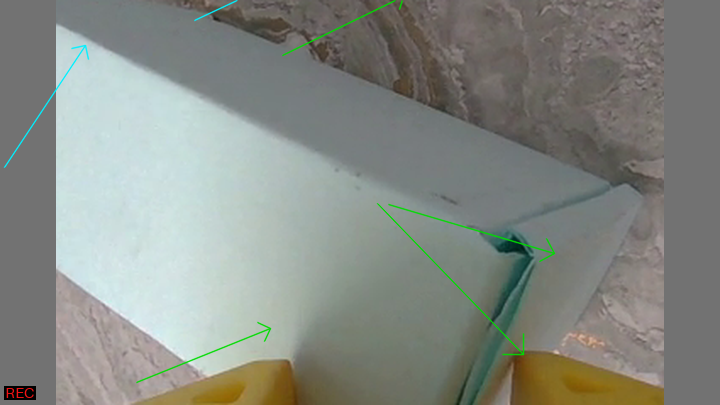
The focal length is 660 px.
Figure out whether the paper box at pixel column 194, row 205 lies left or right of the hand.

left

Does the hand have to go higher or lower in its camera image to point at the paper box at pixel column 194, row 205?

up

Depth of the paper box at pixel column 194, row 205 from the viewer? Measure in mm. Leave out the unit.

103

